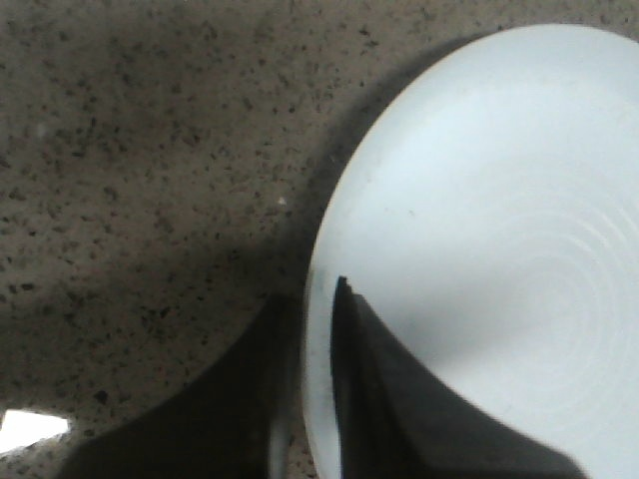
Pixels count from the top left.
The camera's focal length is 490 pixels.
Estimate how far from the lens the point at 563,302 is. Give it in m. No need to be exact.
The camera is 0.17 m from the point at 563,302.

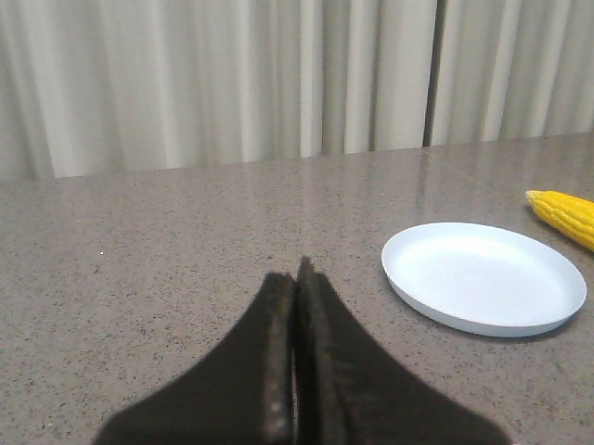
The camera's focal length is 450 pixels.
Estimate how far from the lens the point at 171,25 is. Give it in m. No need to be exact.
The camera is 0.70 m from the point at 171,25.

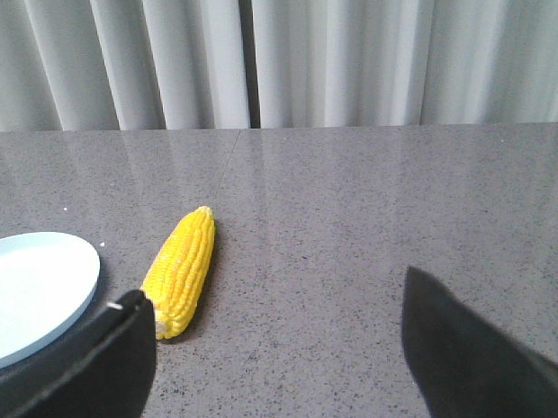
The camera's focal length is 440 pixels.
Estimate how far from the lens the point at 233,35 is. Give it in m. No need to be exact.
The camera is 0.70 m from the point at 233,35.

